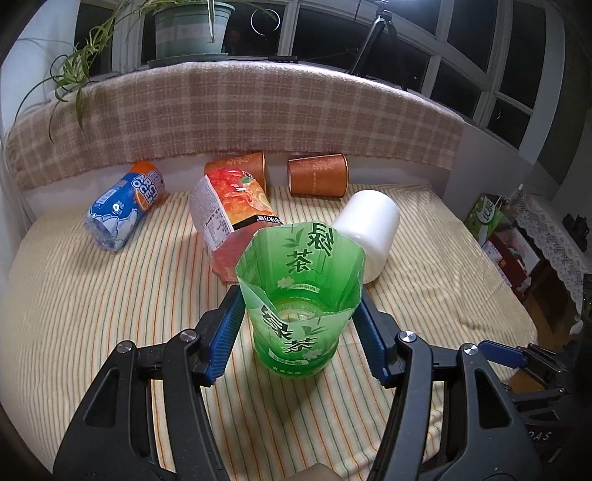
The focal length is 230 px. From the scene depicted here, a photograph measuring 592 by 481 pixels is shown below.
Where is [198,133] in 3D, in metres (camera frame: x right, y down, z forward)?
(-0.133, -0.137, 0.269)

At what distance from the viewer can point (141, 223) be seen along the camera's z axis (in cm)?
25.9

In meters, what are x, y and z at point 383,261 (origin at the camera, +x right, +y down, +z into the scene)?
(0.083, 0.026, 0.207)

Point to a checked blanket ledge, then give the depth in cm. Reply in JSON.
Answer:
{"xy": [241, 110], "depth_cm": 26.3}

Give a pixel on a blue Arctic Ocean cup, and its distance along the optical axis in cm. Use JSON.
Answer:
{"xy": [122, 207], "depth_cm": 20.9}

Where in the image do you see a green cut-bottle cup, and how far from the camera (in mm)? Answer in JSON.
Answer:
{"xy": [299, 296], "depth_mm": 146}

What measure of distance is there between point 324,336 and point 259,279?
47 millimetres

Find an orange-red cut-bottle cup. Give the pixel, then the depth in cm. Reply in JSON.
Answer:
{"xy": [229, 218], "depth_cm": 18.0}

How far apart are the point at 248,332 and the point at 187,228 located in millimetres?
156

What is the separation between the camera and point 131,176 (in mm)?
236

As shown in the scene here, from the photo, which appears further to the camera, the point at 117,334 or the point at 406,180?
the point at 406,180

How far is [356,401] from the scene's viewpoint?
149mm

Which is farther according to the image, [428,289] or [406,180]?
[406,180]

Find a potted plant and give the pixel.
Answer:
(188, 29)

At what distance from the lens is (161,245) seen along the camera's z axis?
0.24 metres

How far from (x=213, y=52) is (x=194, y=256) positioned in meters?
0.34

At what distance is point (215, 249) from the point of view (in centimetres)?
17.6

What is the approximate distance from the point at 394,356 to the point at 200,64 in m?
0.33

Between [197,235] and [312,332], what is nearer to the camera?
[312,332]

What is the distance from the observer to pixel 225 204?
0.622ft

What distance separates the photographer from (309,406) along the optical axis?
0.473 ft

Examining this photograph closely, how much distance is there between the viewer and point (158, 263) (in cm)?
22.1

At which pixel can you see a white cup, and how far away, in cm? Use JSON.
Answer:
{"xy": [370, 236], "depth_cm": 20.3}
